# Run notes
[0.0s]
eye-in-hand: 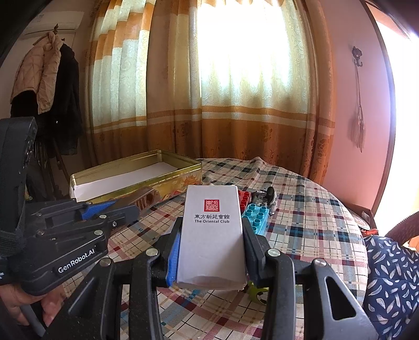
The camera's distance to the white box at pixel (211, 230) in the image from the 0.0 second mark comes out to 0.099 m.
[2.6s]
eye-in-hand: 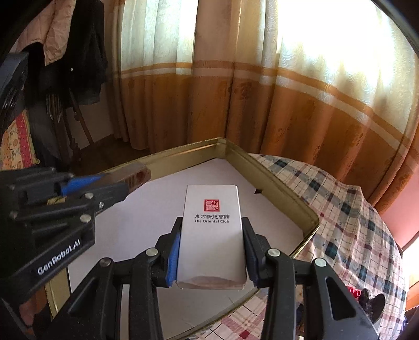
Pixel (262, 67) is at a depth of 0.433 m.
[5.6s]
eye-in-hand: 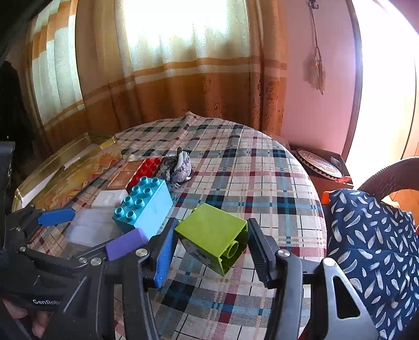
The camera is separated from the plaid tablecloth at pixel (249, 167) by 0.221 m.
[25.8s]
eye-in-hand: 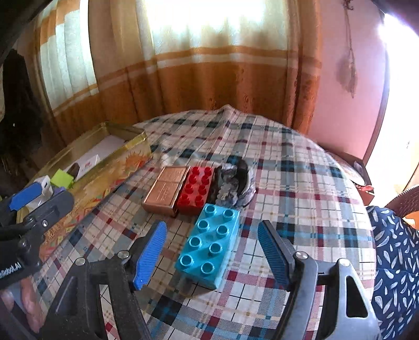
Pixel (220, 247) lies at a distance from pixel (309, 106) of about 0.571 m.
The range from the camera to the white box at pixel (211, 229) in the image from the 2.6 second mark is 0.099 m.
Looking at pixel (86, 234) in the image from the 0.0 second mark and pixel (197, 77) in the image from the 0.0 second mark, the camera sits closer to pixel (86, 234) in the image from the 0.0 second mark.
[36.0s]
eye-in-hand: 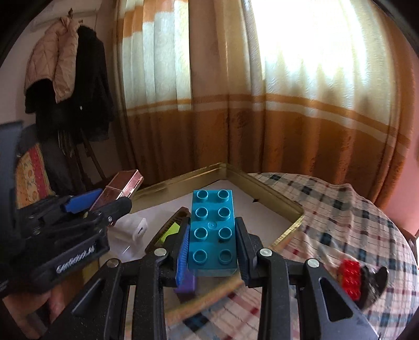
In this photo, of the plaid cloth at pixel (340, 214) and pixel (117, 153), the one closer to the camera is the plaid cloth at pixel (340, 214).
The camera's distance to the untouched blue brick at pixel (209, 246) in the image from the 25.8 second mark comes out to 0.106 m.
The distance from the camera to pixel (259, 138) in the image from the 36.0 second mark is 0.623 m.
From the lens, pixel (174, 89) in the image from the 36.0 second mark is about 0.814 m away.
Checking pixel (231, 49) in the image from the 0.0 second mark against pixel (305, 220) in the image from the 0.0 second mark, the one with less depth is pixel (305, 220) in the image from the 0.0 second mark.
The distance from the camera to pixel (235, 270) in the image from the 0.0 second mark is 0.080 m.
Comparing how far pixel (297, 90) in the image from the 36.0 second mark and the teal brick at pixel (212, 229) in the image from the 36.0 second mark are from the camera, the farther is pixel (297, 90) in the image from the 36.0 second mark.
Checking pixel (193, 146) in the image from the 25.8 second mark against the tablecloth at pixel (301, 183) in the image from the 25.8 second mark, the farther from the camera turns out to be pixel (193, 146) in the image from the 25.8 second mark.
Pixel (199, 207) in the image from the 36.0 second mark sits 0.115 m from the camera.
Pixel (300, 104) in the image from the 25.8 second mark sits 0.457 m from the camera.
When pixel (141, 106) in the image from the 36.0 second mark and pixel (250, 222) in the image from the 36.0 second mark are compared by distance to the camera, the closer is pixel (250, 222) in the image from the 36.0 second mark.
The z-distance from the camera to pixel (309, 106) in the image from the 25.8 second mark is 0.447 m.
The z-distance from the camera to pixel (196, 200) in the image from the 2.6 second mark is 0.116 m.
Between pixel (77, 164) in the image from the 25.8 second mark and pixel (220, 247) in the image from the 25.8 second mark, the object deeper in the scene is pixel (77, 164) in the image from the 25.8 second mark.
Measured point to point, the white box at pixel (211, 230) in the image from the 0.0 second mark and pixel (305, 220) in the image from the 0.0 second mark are 0.208 m apart.
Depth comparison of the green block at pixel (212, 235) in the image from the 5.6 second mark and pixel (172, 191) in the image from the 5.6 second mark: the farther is pixel (172, 191) in the image from the 5.6 second mark.
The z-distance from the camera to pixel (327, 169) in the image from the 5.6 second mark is 0.552 m.
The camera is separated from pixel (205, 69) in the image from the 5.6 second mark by 0.507 m.
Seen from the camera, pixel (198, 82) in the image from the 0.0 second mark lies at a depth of 0.698 m.
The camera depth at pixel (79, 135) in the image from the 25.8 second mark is 0.885 m.
